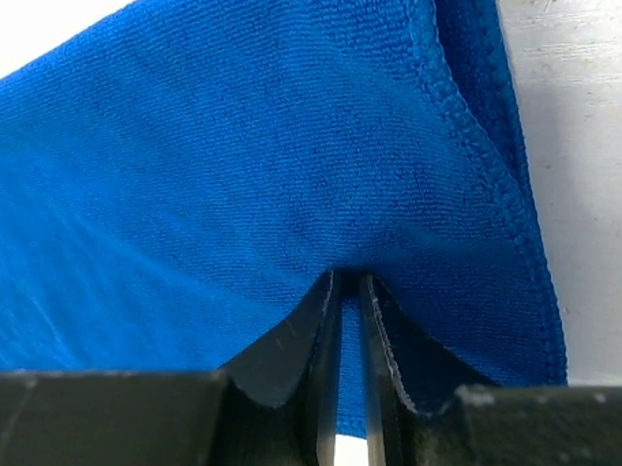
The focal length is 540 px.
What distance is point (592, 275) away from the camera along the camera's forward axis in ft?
0.373

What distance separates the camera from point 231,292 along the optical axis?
0.604 ft

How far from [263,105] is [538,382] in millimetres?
99

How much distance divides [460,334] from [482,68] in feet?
0.228

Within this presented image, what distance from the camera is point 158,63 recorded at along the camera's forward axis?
0.149 metres

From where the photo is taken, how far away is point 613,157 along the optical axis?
10.0cm

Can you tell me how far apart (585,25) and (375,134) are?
0.049 m

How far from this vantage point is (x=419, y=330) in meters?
0.101

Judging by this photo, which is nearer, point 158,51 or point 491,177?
point 491,177

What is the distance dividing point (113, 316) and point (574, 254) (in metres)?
0.192

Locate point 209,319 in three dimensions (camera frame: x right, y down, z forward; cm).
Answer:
(-3.7, 3.2, 20.0)

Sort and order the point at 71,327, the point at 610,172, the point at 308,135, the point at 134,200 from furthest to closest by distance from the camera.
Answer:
the point at 71,327 → the point at 134,200 → the point at 308,135 → the point at 610,172

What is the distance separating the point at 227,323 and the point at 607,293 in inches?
5.03

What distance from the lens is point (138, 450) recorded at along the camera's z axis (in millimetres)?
38

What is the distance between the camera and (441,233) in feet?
0.410

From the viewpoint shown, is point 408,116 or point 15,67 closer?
point 408,116

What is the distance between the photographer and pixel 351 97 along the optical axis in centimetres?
12.3

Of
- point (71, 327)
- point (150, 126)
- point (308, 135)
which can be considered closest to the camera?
point (308, 135)

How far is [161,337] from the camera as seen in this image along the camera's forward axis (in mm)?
225

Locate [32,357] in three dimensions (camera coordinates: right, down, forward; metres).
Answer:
(-0.152, 0.068, 0.306)

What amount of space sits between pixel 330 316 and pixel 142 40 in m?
0.091

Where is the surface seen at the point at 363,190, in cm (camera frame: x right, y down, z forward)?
(1.3, -1.1, 13.2)

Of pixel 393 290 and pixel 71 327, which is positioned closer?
pixel 393 290
